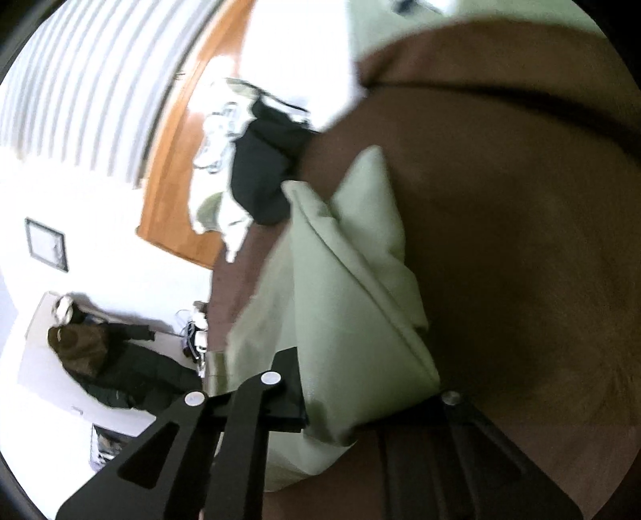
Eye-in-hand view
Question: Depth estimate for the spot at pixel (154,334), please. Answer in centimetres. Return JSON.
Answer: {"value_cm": 140}

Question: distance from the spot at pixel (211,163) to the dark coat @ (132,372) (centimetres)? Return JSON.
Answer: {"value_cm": 132}

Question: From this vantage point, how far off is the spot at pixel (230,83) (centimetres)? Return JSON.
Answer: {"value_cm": 65}

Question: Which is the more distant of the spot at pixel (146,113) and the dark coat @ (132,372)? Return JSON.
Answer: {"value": "dark coat @ (132,372)"}

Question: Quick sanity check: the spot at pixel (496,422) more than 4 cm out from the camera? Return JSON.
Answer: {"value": true}

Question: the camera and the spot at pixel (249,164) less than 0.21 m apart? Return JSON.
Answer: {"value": false}

